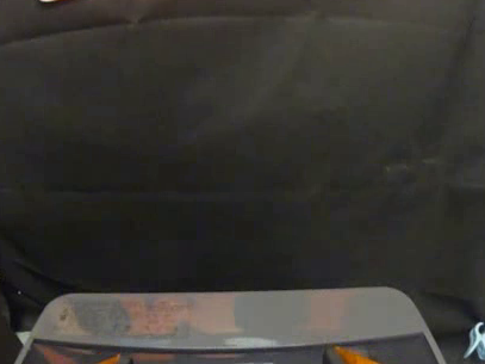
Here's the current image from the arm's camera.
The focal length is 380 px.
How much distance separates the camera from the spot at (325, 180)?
31.0 inches.
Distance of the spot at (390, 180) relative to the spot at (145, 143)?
They're about 20.6 inches apart.
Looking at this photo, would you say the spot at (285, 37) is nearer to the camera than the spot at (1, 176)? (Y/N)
Y.
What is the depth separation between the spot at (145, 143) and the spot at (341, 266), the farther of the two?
Around 5.8 inches, I think.
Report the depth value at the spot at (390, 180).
31.1 inches from the camera.
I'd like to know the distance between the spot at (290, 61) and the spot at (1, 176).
28.0 inches
